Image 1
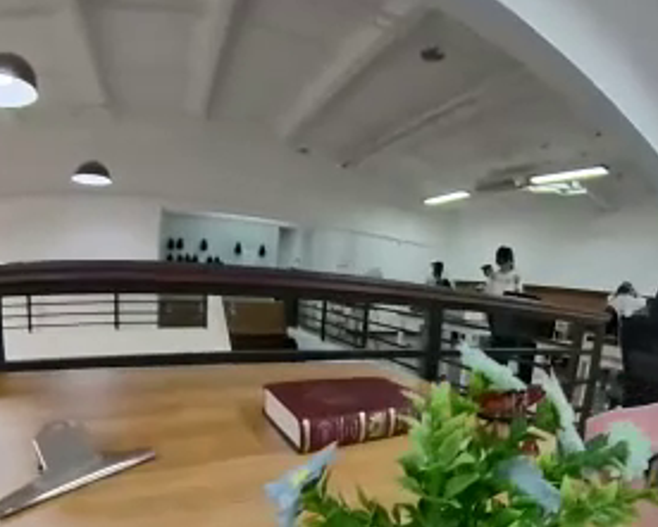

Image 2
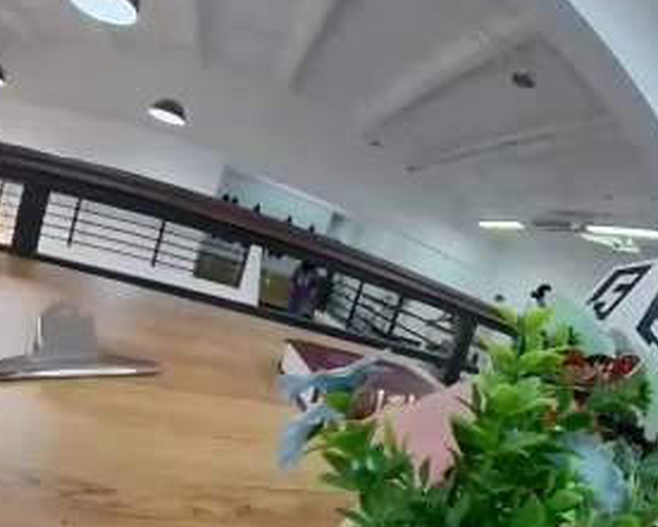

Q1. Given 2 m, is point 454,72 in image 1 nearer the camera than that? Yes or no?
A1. No.

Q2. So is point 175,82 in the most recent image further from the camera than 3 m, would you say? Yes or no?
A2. Yes.

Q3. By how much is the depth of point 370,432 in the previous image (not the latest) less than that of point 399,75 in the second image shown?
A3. 3.69 m.

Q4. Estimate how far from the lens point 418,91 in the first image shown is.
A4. 3.93 m.

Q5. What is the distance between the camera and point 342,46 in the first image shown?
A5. 3.61 m.

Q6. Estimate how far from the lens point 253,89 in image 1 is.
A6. 4.66 m.

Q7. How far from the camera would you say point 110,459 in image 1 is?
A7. 0.34 m.

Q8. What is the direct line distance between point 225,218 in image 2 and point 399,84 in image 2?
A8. 4.07 m.

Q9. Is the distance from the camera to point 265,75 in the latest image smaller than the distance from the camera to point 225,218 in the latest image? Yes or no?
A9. No.

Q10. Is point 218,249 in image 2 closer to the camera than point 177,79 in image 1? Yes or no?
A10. No.

